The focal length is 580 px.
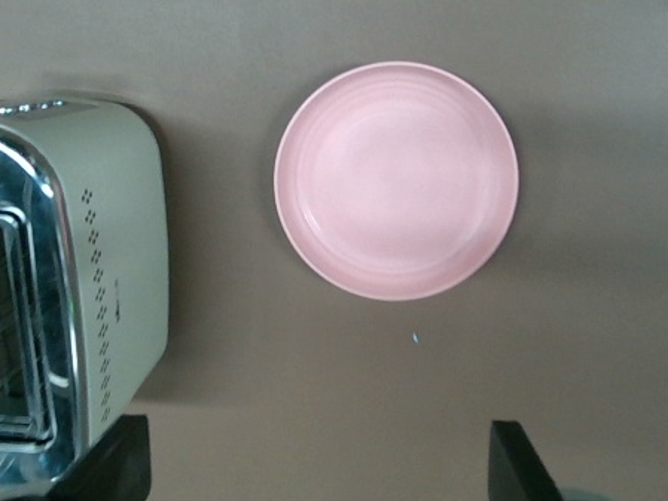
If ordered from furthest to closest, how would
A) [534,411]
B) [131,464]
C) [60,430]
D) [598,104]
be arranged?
[534,411], [598,104], [60,430], [131,464]

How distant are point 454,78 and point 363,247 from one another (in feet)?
0.530

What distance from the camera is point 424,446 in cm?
56.9

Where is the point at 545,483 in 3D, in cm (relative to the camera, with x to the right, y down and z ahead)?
(4.4, 4.9, 11.9)

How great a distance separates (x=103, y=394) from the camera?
40.9 centimetres

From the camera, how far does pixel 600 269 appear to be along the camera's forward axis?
498 mm

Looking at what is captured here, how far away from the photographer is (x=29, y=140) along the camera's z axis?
1.100 feet

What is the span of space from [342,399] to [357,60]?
1.026ft

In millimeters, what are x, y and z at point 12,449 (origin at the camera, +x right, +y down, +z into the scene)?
(-212, 132, 392)

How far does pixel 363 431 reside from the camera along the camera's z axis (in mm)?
569

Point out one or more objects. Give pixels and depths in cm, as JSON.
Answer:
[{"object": "pink plate", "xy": [396, 199], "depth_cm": 49.2}, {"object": "toaster", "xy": [100, 257], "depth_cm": 38.3}, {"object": "counter", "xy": [650, 257], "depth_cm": 49.0}]

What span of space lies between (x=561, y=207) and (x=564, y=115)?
0.078 meters

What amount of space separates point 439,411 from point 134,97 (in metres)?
0.396

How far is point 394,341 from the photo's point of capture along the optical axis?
536 millimetres

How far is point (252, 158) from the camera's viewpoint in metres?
0.492

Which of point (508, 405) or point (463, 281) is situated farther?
point (508, 405)

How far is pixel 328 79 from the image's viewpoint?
1.531ft

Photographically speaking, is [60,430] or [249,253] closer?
[60,430]
